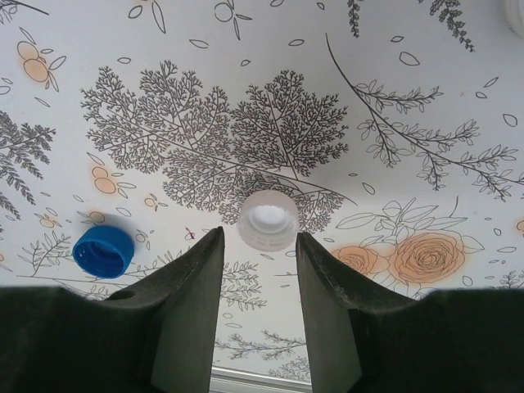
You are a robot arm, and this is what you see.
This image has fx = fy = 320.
Which way would a fan aimed from the white cap located at <268, 217> at the blue cap located at <104, 251> push the air, left or right as seen by the camera? -> Left.
To get the blue cap located at <104, 251> out of the picture by the shortest sideways route, do I slide it left or right? -> Left.
